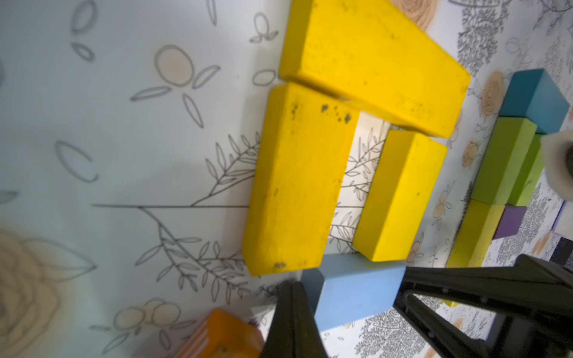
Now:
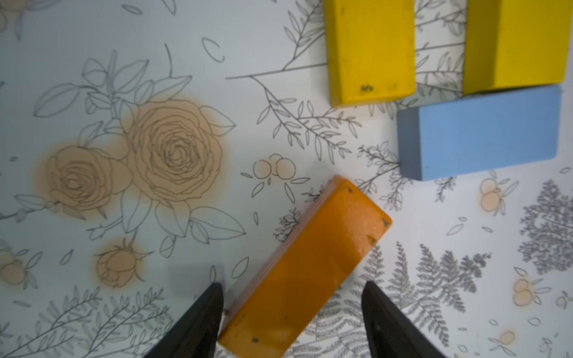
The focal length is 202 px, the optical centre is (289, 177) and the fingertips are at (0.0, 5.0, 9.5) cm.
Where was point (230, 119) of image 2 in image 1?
[87, 259]
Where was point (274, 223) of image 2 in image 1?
out of view
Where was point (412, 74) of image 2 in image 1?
[322, 252]
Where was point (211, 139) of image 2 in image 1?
[39, 287]
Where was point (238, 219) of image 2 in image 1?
out of view
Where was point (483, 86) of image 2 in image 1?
[367, 255]
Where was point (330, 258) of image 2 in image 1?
out of view
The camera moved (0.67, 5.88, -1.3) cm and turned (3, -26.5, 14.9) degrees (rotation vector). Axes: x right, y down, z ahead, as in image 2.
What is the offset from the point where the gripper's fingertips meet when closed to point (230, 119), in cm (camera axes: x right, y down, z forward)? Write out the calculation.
Match in image 1: (87, 259)
Lens distortion: small
With the camera's turn undone = (87, 259) rotated by (-3, 26.5, -14.9) degrees = (239, 278)
Shift in y = 278 − 119 = 159 px
Pixels from centre = 278 − 177 = 101 px
Depth = (focal length × move down − pixels from centre × move ahead) / shift = (202 × 5.88 − 101 × (-1.3)) / 159 = (1187.76 − (-131.3)) / 159 = 1319.06 / 159 = 8.3 cm
Right of the camera ≈ -2.4 cm
Down from the camera ≈ -2.2 cm
From the fingertips = (right, down, depth) − fingertips = (-2.4, -2.2, 8.3) − (0.0, 5.0, 9.5) = (-2.4, -7.2, -1.2) cm
Is that point where the fingertips would close? no
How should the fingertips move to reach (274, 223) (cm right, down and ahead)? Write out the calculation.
Match in image 1: out of view, so can't triangulate
Depth ≈ 9.5 cm
Right of the camera ≈ -0.7 cm
Down from the camera ≈ 2.0 cm
From the fingertips = (right, down, depth) − fingertips = (-0.7, 2.0, 9.5) − (0.0, 5.0, 9.5) = (-0.7, -3.0, 0.0) cm
Is that point where the fingertips would close? no
